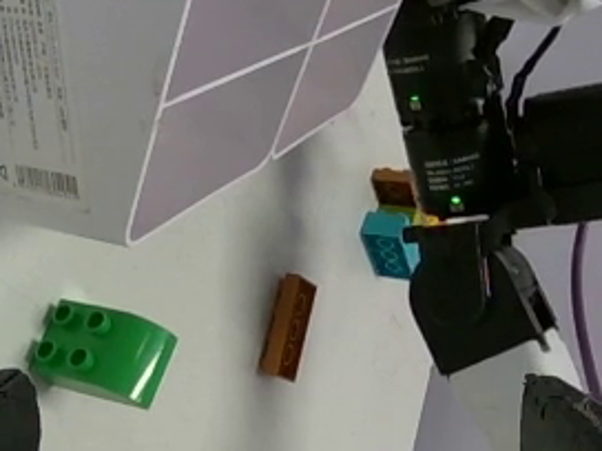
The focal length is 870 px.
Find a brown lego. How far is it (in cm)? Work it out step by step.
Position in the image: (282, 354)
Edge pixels: (277, 373), (301, 277)
Span in pixels = sqrt((301 - 277)^2 + (373 - 277)^2) = 99 px
Physical span ≈ 6.1 cm
Distance = focal length * physical span / span in pixels = 870 * 6.1 / 99 = 53.6 cm
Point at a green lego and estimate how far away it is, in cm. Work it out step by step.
Position in the image: (98, 352)
Edge pixels: (42, 332), (164, 372)
Span in pixels = sqrt((164 - 42)^2 + (372 - 332)^2) = 128 px
Physical span ≈ 5.1 cm
Distance = focal length * physical span / span in pixels = 870 * 5.1 / 128 = 34.7 cm
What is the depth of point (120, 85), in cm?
23.9
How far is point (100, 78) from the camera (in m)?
0.241
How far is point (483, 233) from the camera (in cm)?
45.3
